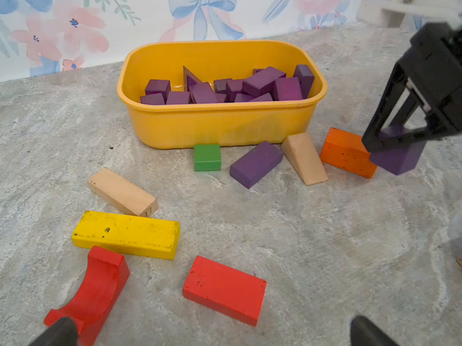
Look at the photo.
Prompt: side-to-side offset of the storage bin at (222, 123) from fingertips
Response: Seen from the wrist camera, the storage bin at (222, 123) is offset from the fingertips by 0.9 centimeters to the right.

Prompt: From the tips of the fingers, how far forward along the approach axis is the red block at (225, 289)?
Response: Counting only the direction the gripper points, the red block at (225, 289) is ahead of the jaw tips by 9.1 centimeters.

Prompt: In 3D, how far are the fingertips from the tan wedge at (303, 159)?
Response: From the end effector fingertips to the tan wedge at (303, 159) it is 25.0 centimeters.

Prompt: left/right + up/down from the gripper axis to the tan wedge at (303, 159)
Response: The in-plane displacement from the gripper axis to the tan wedge at (303, 159) amounts to 10.0 centimeters to the right and 4.9 centimeters down.

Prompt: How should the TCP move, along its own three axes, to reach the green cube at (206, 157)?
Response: The TCP reaches the green cube at (206, 157) after a tool-frame translation of 0.9 centimeters to the left, 4.8 centimeters down and 22.6 centimeters forward.

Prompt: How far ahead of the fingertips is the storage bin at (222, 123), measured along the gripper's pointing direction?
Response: Measured along the approach axis, the fingertips are short of the storage bin at (222, 123) by 24.0 centimeters.

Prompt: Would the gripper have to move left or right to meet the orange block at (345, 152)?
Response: To bring the tool in line with the orange block at (345, 152), nudge it right.

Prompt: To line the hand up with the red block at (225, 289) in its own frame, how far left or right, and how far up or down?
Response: The in-plane displacement from the gripper axis to the red block at (225, 289) amounts to 0.8 centimeters to the right and 8.9 centimeters down.

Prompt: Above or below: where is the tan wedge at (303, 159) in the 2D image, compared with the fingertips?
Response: The tan wedge at (303, 159) appears above the fingertips in the 2D image.

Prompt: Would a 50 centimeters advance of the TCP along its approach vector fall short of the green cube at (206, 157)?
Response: No

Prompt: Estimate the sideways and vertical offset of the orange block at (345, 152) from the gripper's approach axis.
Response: To center the orange block at (345, 152) on the tool axis, the gripper moves 14.5 centimeters to the right and 4.1 centimeters down.

